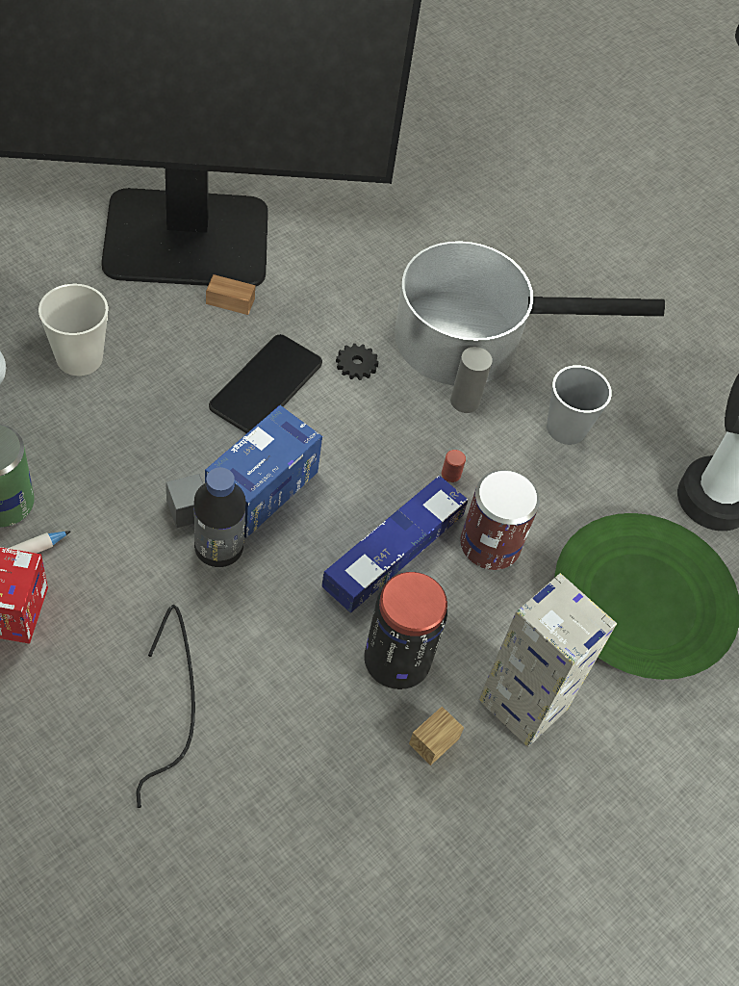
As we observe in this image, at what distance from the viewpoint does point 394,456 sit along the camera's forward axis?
1589 mm

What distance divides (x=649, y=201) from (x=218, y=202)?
25.18 inches

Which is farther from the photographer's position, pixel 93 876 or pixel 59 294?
pixel 59 294

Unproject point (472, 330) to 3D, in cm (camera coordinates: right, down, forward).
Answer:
(13.9, -21.8, 171.4)

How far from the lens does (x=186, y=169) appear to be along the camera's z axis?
1658 mm

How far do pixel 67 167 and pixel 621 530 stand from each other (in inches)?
36.63

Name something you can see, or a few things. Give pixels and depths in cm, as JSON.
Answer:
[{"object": "bottle", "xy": [219, 519], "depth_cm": 139.2}, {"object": "box", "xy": [271, 464], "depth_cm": 146.9}]

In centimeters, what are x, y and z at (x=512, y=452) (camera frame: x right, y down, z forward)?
(18.1, -5.2, 161.3)

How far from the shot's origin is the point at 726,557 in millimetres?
1559

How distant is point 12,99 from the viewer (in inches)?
60.91

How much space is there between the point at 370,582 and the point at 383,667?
0.366 feet

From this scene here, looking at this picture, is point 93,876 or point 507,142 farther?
point 507,142

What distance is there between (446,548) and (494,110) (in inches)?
31.85

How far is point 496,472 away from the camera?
145.6 centimetres

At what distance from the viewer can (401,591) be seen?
132.0cm

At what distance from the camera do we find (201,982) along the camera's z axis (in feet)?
4.001

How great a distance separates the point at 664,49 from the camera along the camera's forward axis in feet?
6.926

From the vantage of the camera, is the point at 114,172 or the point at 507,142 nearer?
the point at 114,172
